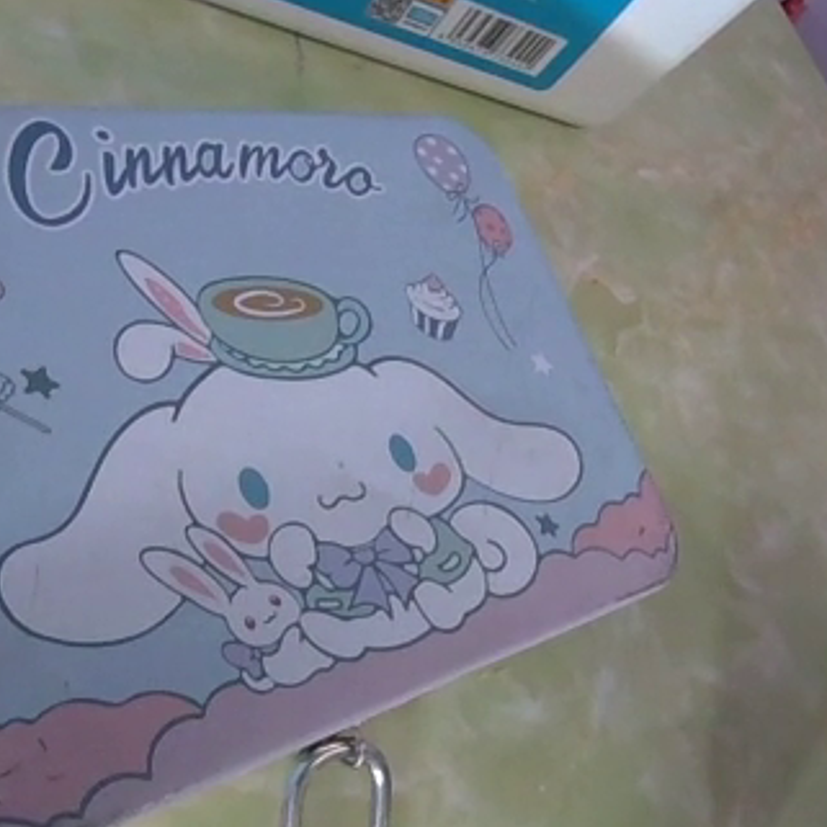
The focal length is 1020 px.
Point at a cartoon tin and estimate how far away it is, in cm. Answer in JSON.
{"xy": [16, 498], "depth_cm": 16.1}
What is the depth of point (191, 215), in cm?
20.0
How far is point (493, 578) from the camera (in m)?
0.208
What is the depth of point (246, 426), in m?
0.189
